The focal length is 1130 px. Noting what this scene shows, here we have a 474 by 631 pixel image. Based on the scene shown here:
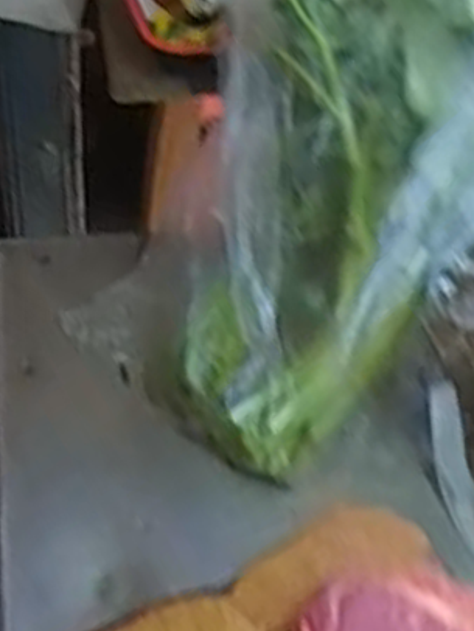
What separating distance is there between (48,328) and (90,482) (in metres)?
0.124

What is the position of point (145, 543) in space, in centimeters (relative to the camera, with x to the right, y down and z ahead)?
(-6.6, 15.8, 82.5)

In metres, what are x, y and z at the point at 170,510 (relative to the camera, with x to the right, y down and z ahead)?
(-0.050, 0.139, 0.849)

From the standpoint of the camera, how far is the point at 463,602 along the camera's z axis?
0.667 m

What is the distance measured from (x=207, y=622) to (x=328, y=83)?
375 mm

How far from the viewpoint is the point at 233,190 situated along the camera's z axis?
0.837 meters

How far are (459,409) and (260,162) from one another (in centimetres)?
22.4

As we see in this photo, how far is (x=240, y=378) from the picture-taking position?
82.9cm

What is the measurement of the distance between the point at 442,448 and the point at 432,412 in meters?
0.025

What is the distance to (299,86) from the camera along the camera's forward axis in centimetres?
83.0

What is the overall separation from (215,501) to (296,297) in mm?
159

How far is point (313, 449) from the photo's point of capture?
0.856m

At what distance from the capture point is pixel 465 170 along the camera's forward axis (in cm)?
79.9

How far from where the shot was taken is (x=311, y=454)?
857mm

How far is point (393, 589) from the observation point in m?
0.665

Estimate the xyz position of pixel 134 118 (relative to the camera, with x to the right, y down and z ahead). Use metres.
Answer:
(-0.126, -0.243, 1.382)

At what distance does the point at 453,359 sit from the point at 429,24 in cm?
23.9

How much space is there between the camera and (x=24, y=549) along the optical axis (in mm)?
833
